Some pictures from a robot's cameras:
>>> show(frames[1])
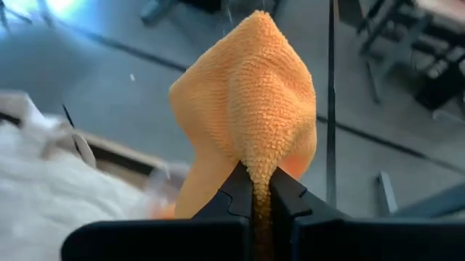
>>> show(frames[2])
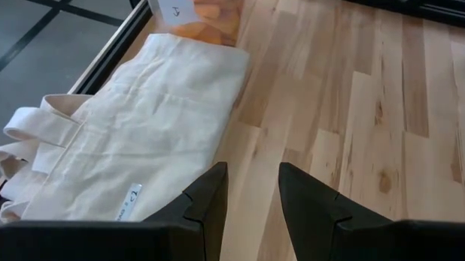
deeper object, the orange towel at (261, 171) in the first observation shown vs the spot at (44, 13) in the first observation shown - The spot at (44, 13) in the first observation shown
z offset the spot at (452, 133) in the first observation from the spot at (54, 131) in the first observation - 6.8 feet
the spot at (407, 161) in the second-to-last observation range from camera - 6.6 feet
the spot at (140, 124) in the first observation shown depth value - 5.2 feet
